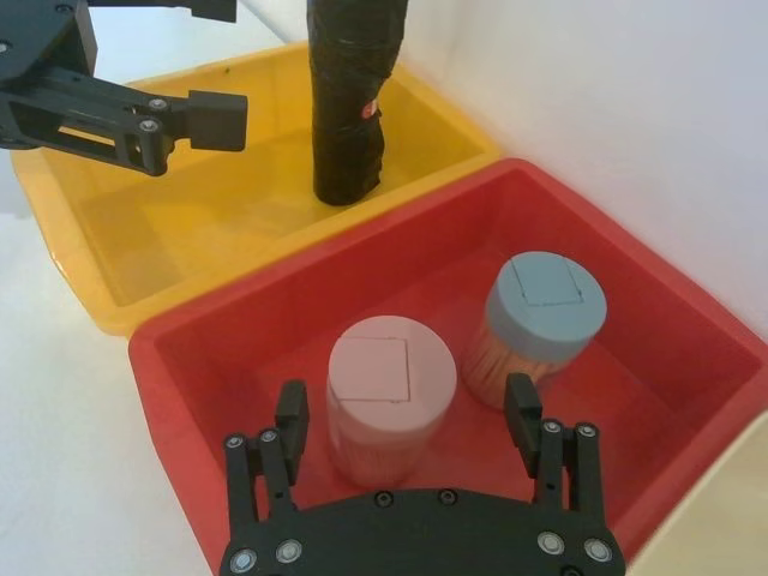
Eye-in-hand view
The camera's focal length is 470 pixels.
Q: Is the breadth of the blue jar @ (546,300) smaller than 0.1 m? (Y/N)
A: Y.
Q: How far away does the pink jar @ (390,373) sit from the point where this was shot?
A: 17.4 cm.
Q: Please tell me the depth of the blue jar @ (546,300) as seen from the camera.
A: 19.9 cm.
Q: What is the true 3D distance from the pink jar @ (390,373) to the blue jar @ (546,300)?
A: 7.6 cm.
